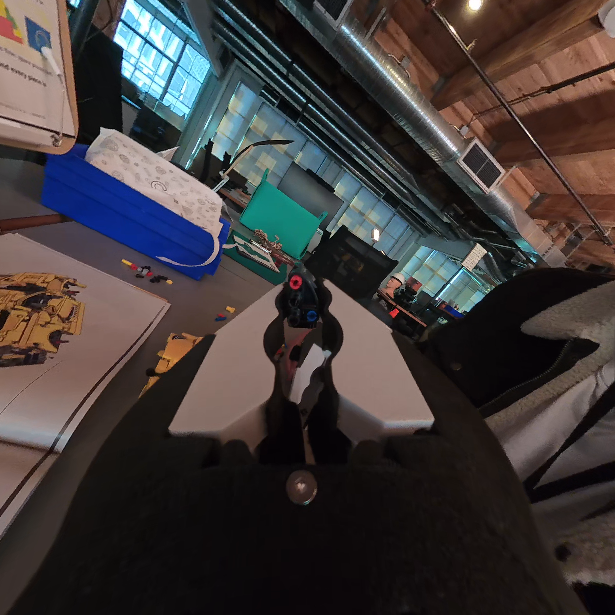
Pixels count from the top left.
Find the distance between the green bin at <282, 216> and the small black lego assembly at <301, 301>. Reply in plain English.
I get 1388 millimeters.
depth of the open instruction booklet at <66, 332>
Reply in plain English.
About 248 millimeters.
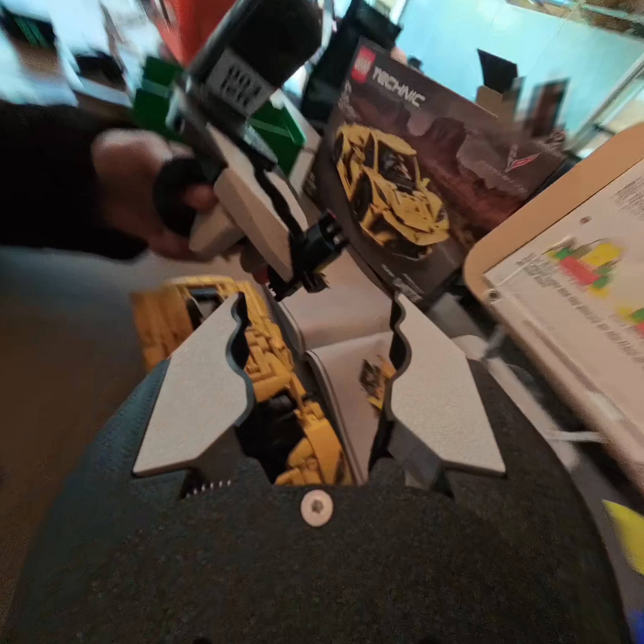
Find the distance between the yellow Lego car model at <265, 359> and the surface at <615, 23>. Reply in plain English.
I get 4925 millimeters.
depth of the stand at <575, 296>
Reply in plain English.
About 276 millimeters.
